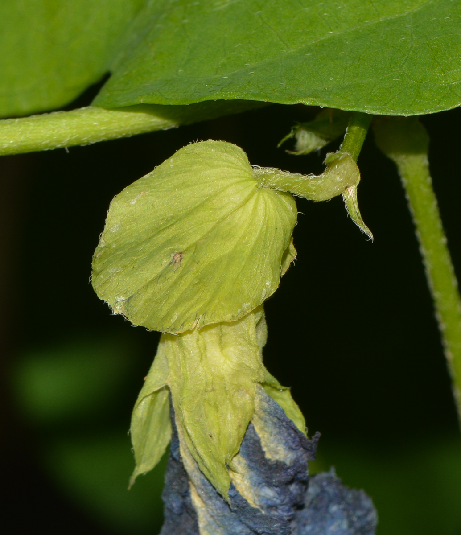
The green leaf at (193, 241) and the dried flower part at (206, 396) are 1.0 cm apart.
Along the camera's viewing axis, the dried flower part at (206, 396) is 6.6 cm out.
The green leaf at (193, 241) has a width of 1.2 cm.
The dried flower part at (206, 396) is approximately 1.0 cm in width.
